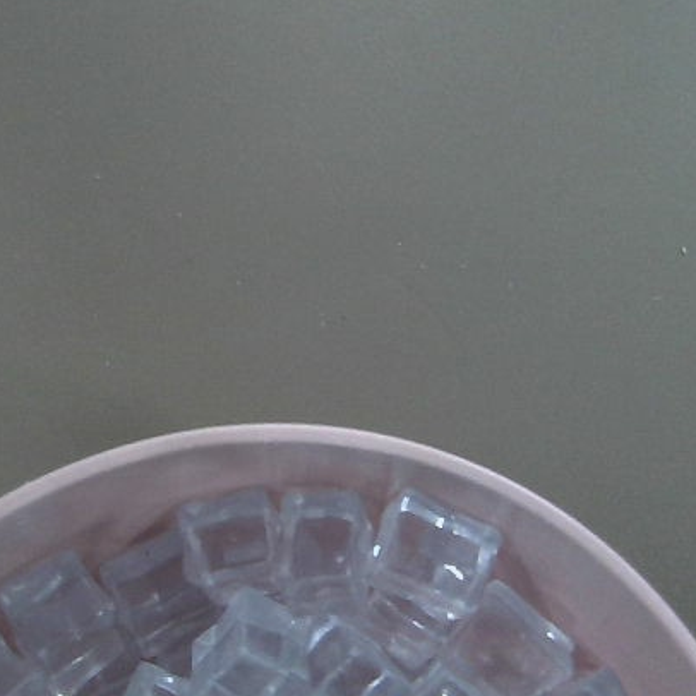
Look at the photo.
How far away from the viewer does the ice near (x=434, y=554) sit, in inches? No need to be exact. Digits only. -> 7
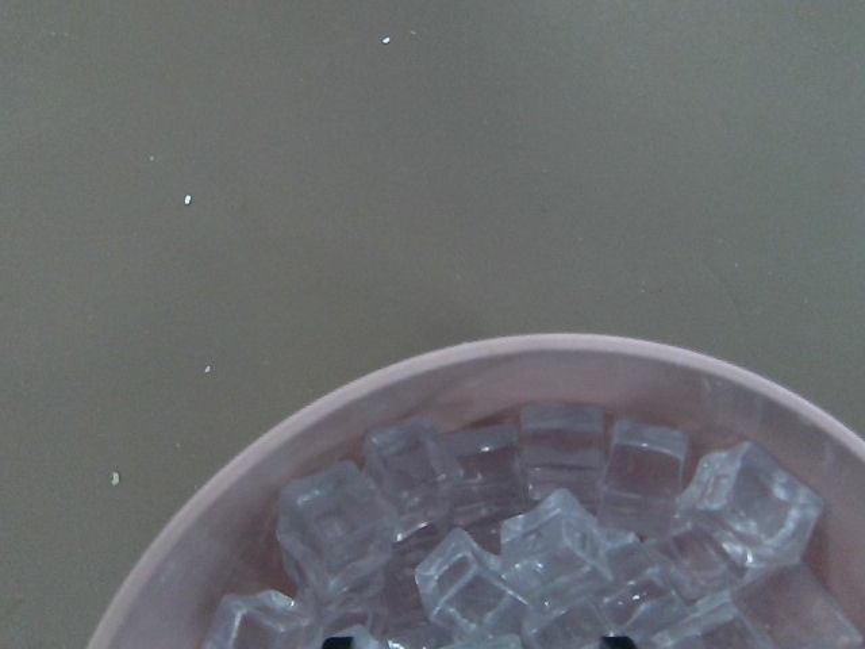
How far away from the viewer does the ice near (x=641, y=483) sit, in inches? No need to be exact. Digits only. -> 7
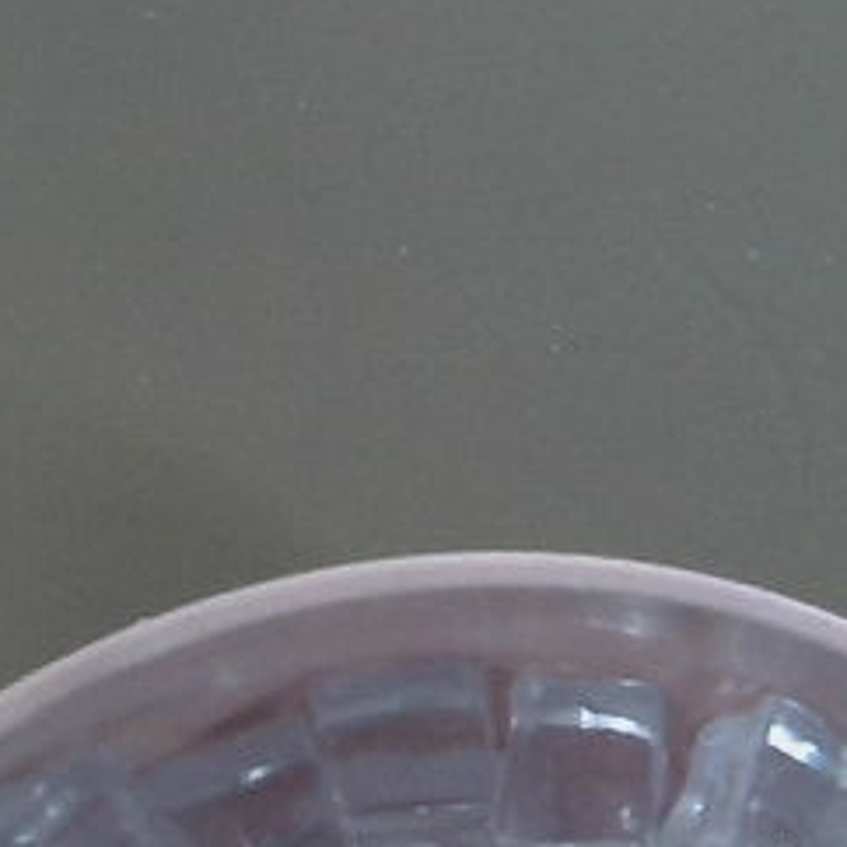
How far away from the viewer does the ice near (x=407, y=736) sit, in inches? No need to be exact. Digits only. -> 8
